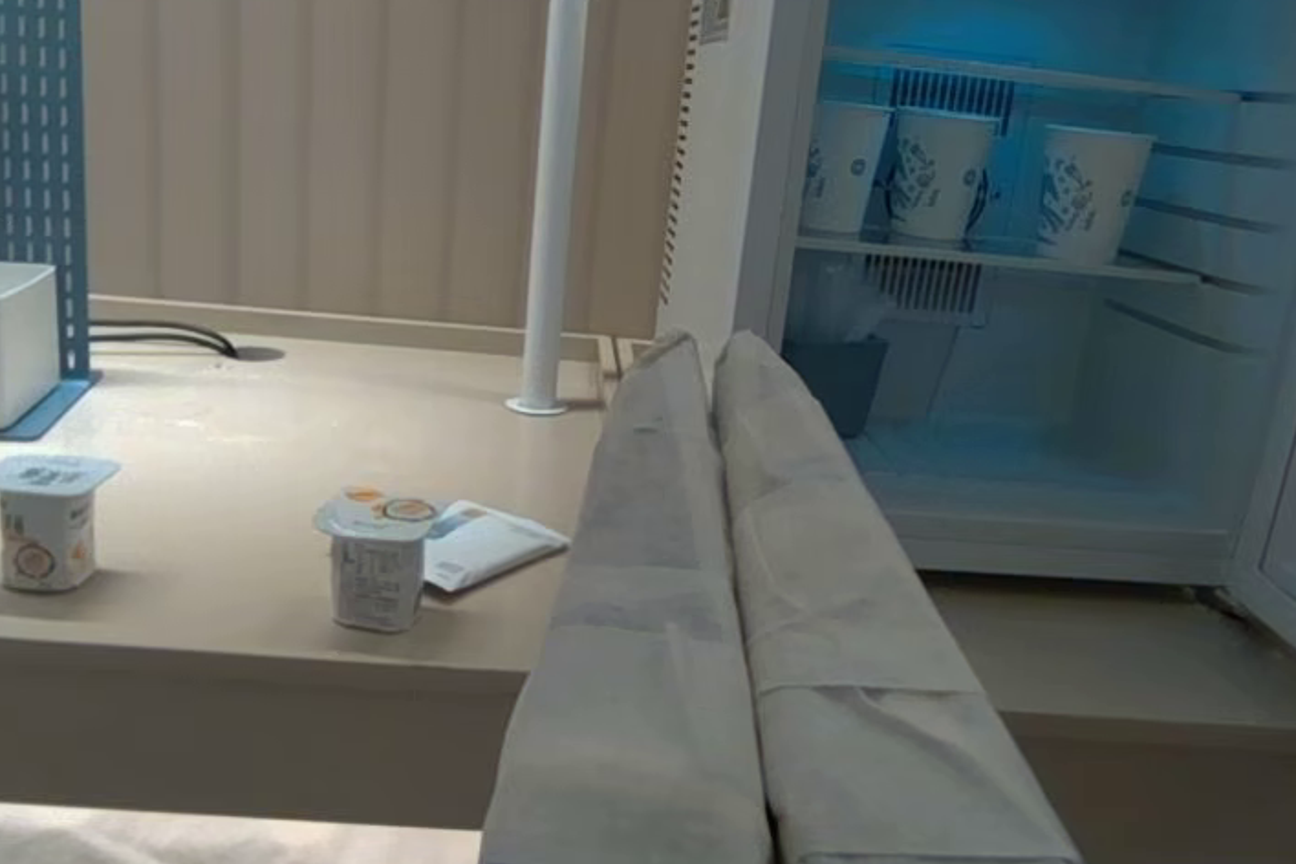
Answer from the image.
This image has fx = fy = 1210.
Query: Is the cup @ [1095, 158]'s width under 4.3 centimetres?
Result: no
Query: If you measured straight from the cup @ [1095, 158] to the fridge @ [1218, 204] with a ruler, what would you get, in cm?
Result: 9.0 centimetres
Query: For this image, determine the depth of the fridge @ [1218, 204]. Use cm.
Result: 80.2 centimetres
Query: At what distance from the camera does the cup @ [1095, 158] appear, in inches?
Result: 31.4 inches
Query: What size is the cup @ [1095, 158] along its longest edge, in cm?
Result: 8.7 centimetres
